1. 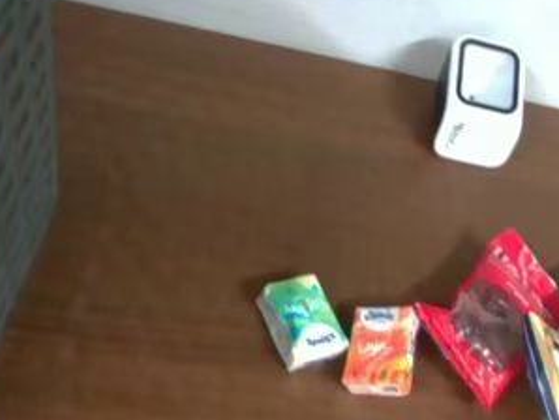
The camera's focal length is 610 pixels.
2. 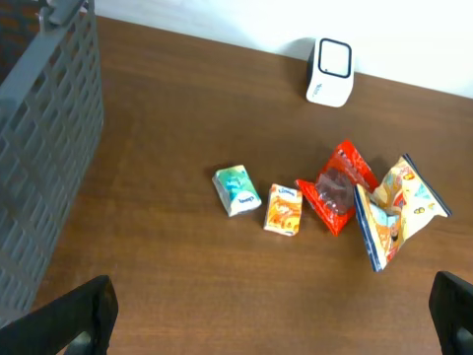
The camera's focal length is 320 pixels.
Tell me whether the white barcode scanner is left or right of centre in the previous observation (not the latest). Right.
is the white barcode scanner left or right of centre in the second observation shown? Right.
